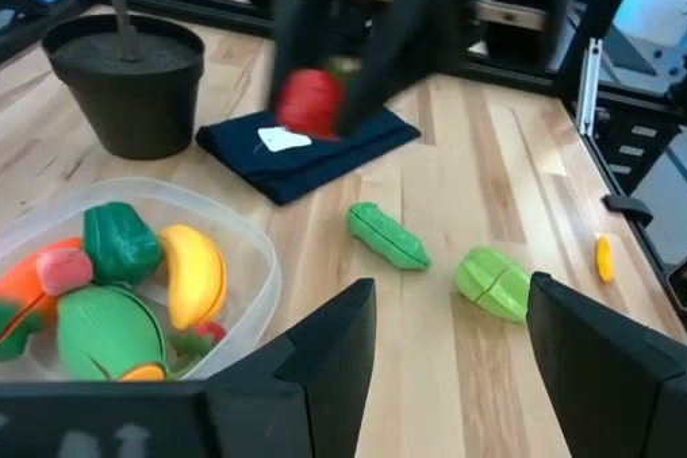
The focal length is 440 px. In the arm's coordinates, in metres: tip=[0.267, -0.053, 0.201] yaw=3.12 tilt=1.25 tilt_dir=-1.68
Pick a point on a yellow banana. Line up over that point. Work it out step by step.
Yellow banana: pixel (191, 272)
Spot straight below the gripper: below the image
Gap right in the image ≈ -0.122 m
Gap up in the image ≈ 0.134 m
Image right, in the arm's axes = (cos(yaw), sin(yaw)) = (cos(3.12), sin(3.12)) = (-1.000, 0.022)
Image up, in the arm's axes = (-sin(yaw), cos(yaw)) = (-0.022, -1.000)
Move = gap right × image right + gap up × image up = -0.122 × (-1.000, 0.022) + 0.134 × (-0.022, -1.000) = (0.119, -0.137) m
Target = tip + move = (0.267, -0.053) + (0.119, -0.137) = (0.386, -0.190) m
Length of the move = √(0.119² + (-0.137)²) = 0.181 m
Lined up to begin with (within 0.02 m)? 0.181 ≥ 0.02, so no
